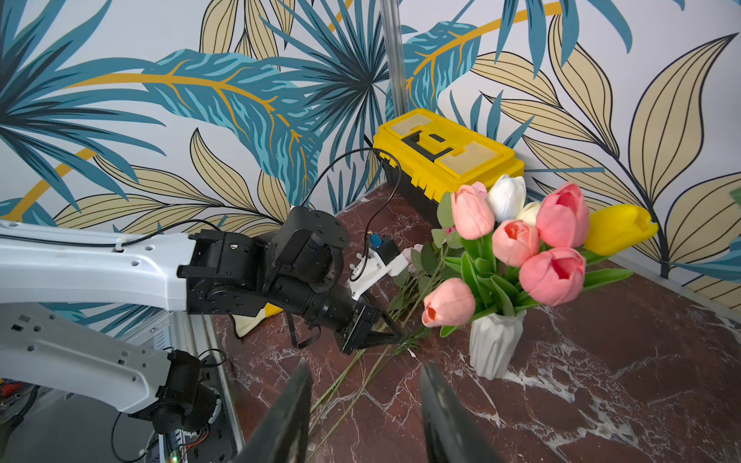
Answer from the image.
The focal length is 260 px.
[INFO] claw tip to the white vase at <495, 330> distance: 28.6 cm
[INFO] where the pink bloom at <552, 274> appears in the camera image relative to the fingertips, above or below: above
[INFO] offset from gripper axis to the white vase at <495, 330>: right by 16.0 cm; down by 16.1 cm
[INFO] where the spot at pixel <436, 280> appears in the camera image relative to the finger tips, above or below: above
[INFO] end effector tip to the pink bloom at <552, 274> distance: 15.4 cm
